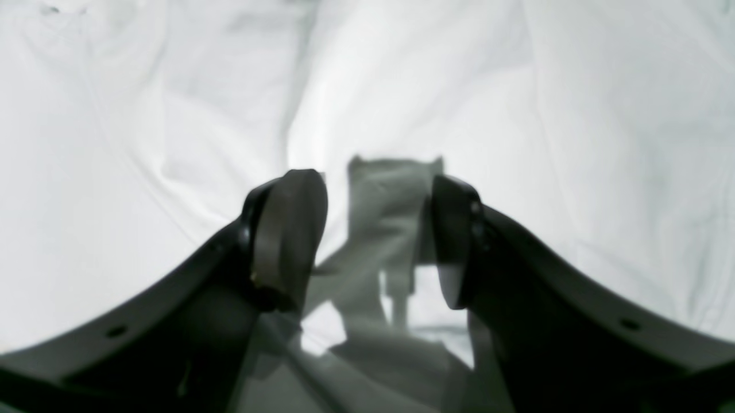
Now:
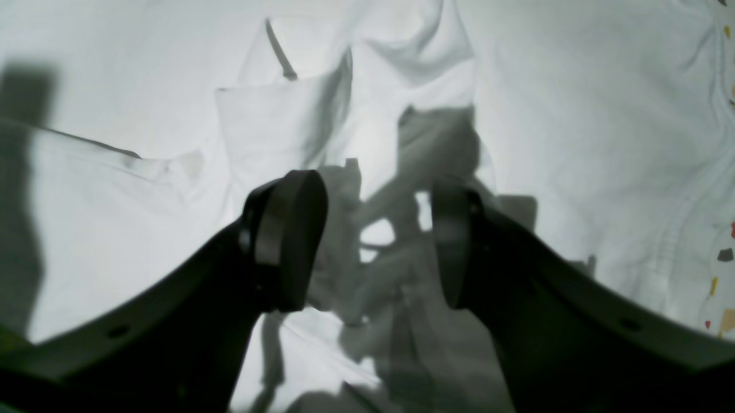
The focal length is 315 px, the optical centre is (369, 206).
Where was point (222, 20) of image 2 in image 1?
out of view
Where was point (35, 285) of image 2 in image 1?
out of view
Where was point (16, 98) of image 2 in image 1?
out of view
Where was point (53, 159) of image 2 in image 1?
out of view
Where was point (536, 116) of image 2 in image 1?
out of view
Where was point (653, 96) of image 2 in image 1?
out of view
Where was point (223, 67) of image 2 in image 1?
out of view
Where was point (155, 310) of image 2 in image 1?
on the gripper
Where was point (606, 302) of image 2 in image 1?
on the gripper
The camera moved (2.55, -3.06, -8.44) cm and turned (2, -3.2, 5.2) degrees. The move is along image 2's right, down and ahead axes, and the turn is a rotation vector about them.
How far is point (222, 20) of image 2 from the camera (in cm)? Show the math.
In image 1: out of view, so can't triangulate
Estimated depth ~ 19.1 cm
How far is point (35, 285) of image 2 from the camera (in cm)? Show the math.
In image 1: out of view, so can't triangulate
Estimated depth ~ 19.4 cm
